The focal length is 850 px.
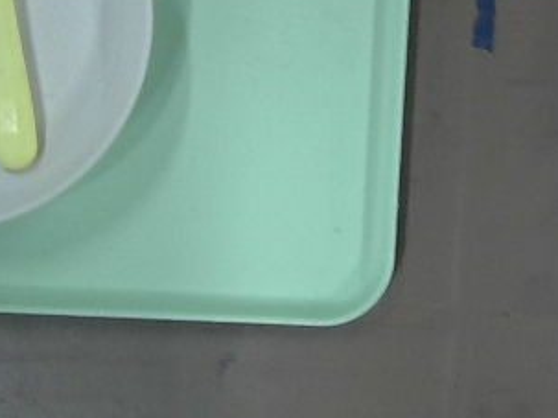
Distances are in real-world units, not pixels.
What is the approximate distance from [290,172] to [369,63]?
6.6cm

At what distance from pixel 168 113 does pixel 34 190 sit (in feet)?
0.24

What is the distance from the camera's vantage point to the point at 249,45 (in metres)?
0.41

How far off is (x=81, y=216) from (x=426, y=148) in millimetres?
173

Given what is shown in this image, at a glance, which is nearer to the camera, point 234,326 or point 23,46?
point 23,46

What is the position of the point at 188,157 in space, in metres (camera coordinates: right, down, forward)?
(-0.044, -0.026, 0.419)

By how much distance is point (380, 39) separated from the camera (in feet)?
1.33

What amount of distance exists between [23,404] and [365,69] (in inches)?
9.52

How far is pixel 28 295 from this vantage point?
43.1 cm

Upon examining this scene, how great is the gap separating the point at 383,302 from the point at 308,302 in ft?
0.12

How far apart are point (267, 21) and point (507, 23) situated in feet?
0.38

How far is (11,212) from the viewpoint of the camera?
40.6 centimetres

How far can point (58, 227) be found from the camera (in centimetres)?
42.5

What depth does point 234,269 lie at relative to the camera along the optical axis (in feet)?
1.41

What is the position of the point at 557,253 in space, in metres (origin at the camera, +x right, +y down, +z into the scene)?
(0.140, 0.022, 0.427)

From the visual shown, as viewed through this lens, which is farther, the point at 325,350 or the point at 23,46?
the point at 325,350

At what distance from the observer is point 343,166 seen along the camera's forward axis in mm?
418

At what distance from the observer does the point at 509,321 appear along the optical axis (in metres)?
0.43

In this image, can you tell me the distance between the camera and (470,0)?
1.324 ft

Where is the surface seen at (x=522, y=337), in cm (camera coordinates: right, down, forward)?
(12.4, 6.5, 43.5)
